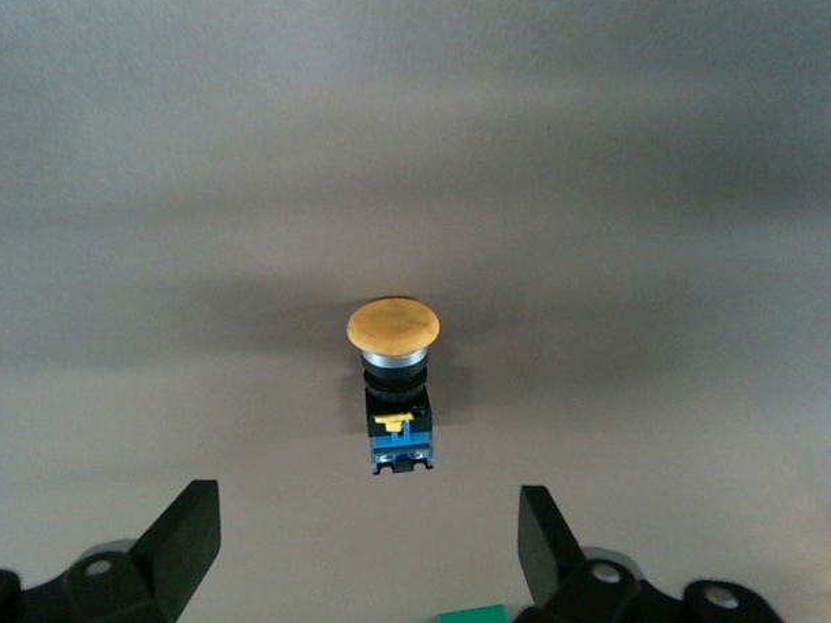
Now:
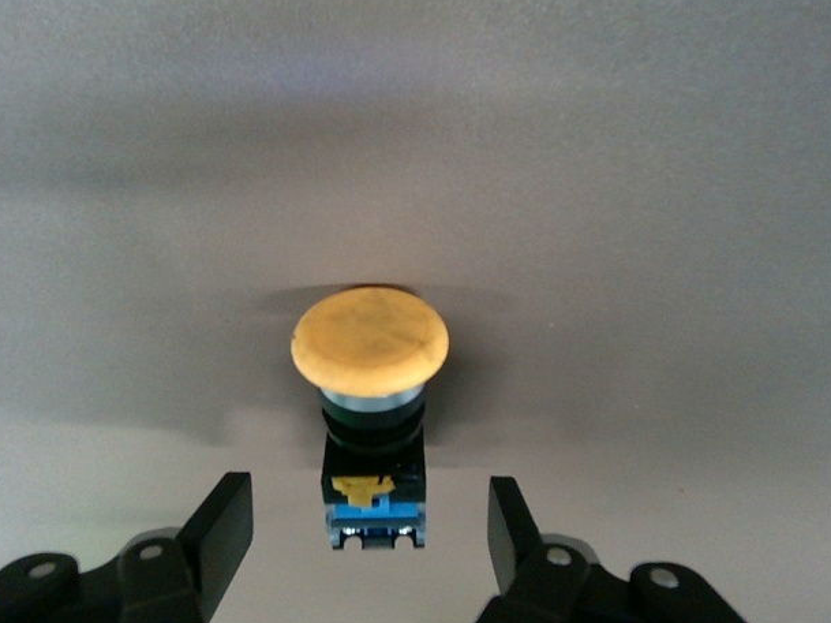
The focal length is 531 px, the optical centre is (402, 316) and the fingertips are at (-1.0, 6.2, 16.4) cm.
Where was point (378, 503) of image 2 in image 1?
[403, 434]
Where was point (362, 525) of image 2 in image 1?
[392, 452]
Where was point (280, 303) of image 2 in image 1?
[332, 313]
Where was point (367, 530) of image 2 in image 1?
[395, 457]
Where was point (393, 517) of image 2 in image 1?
[412, 444]
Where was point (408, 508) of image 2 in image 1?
[422, 437]
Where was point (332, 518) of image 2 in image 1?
[373, 448]
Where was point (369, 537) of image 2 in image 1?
[396, 463]
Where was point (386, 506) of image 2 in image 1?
[408, 435]
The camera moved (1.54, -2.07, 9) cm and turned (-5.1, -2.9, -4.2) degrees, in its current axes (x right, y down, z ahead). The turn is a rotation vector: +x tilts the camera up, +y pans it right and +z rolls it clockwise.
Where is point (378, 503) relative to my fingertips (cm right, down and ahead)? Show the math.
Same point in image 1: (403, 434)
Lens distortion: small
Without the rotation = (403, 434) rotated by (5.1, 2.9, 4.2) degrees = (423, 386)
Disparity in y = 386 - 503 = -117 px
Pixels from centre = 386 - 316 = 70 px
Depth = (focal length × move down - pixels from centre × move ahead) / disparity = (531 × (-2.07) - 70 × 9) / (-117) = (-1099.17 - 630) / (-117) = -1729.17 / (-117) = 14.8 cm
Right of the camera = (x - centre x) × depth / focal length = (378 - 402) × 14.8 / 531 = -0.7 cm
Down from the camera = (y - centre y) × depth / focal length = (503 - 316) × 14.8 / 531 = 5.2 cm
From the fingertips = (right, down, depth) - fingertips = (-0.7, 5.2, 14.8) - (-1.0, 6.2, 16.4) = (0.3, -1.0, -1.6) cm
Between the fingers? maybe
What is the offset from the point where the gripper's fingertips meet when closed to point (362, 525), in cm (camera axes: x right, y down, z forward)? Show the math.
Same point in image 1: (392, 452)
Lens distortion: small
Without the rotation = (392, 452) rotated by (5.1, 2.9, 4.2) degrees = (411, 403)
Disparity in y = 403 - 525 = -122 px
Pixels from centre = 403 - 316 = 87 px
Depth = (focal length × move down - pixels from centre × move ahead) / disparity = (531 × (-2.07) - 87 × 9) / (-122) = (-1099.17 - 783) / (-122) = -1882.17 / (-122) = 15.4 cm
Right of the camera = (x - centre x) × depth / focal length = (362 - 402) × 15.4 / 531 = -1.2 cm
Down from the camera = (y - centre y) × depth / focal length = (525 - 316) × 15.4 / 531 = 6.1 cm
From the fingertips = (right, down, depth) - fingertips = (-1.2, 6.1, 15.4) - (-1.0, 6.2, 16.4) = (-0.2, -0.1, -1.0) cm
Between the fingers? yes
